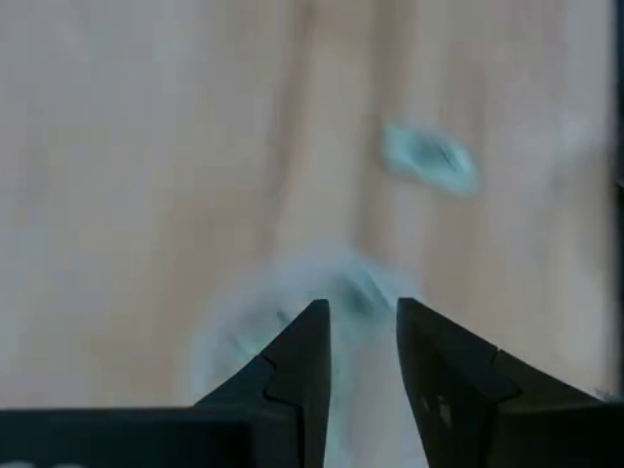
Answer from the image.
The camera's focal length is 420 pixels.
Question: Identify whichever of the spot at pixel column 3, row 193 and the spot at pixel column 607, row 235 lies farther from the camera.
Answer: The spot at pixel column 607, row 235

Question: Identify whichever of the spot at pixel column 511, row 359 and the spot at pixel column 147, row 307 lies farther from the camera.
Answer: The spot at pixel column 147, row 307

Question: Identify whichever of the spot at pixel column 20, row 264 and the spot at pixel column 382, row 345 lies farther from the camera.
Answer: The spot at pixel column 382, row 345

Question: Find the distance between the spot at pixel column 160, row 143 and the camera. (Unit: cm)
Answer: 20cm

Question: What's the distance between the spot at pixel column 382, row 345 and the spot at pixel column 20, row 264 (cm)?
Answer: 17cm

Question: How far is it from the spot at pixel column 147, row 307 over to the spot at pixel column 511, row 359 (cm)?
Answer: 16cm

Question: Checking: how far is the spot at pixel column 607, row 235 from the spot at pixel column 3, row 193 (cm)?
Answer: 34cm

